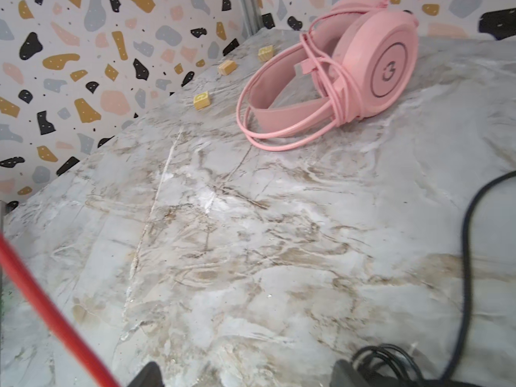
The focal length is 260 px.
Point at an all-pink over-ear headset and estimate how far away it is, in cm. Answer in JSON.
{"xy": [357, 48], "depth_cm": 27.2}
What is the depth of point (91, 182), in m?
0.476
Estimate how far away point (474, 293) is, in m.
0.187
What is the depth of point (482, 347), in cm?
16.9
